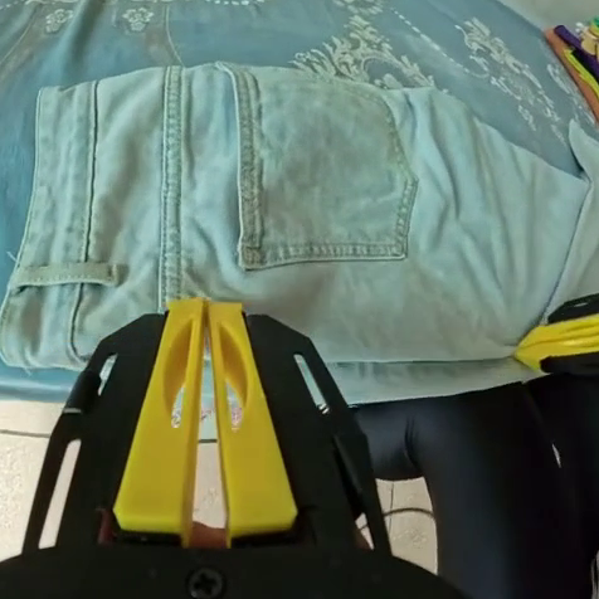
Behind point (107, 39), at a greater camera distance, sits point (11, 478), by 323 mm.
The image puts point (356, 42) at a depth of 532 mm.
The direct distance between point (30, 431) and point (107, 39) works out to 988 mm.
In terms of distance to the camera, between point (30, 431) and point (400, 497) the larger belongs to point (400, 497).
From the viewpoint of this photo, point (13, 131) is 287 mm away.
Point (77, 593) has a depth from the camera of 35 mm.
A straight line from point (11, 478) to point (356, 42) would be 1339 mm long.
